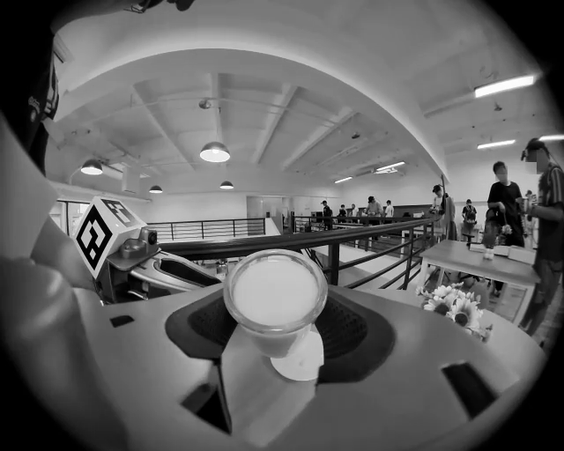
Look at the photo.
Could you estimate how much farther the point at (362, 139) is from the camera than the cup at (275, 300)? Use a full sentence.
Depth-wise, the point at (362, 139) exceeds the cup at (275, 300) by 3.18 meters.
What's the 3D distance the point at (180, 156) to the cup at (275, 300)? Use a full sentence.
The point at (180, 156) and the cup at (275, 300) are 5.62 meters apart.
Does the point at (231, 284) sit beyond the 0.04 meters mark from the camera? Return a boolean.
True
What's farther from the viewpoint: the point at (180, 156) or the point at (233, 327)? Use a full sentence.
Looking at the point at (180, 156) and the point at (233, 327), the one further back is the point at (180, 156).
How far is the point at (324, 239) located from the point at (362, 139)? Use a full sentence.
The segment joining the point at (324, 239) and the point at (362, 139) has a length of 4.24 meters.
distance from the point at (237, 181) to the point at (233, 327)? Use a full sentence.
The estimated distance from the point at (233, 327) to the point at (237, 181) is 6.12 meters.
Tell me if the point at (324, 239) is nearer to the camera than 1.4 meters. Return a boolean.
True
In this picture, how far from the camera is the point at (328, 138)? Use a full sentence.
From the viewpoint of this photo, the point at (328, 138) is 3.51 meters away.
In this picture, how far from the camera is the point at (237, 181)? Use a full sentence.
Relative to the camera, the point at (237, 181) sits at a depth of 5.61 meters.
